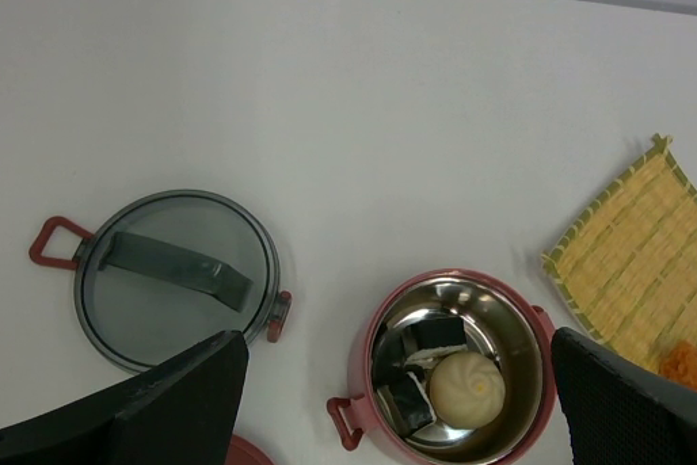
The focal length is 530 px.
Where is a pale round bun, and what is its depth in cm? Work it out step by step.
Location: (467, 388)
Opposite edges: (430, 390), (505, 390)
Apparent size = 505 - 430 = 75 px
Physical size ≈ 5.7 cm
Distance = focal length × physical size / apparent size = 530 × 5.7 / 75 = 40.3 cm
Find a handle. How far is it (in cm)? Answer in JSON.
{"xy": [63, 263], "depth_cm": 38.3}
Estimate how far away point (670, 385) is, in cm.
10.0
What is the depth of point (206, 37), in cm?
47.0
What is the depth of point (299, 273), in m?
0.43
